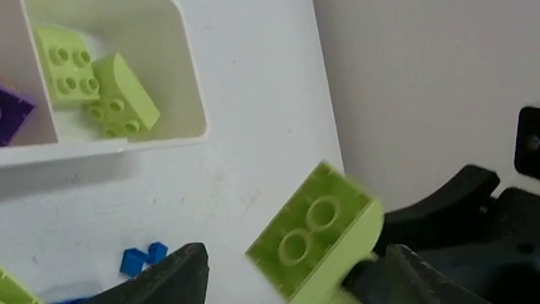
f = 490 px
### If the gripper must avoid moving toward the lime brick at [65, 62], should it shift left or right in the camera image?
right

### From the camera's view, does the lime brick at [65, 62] add to the count of things on the gripper's left side?
yes

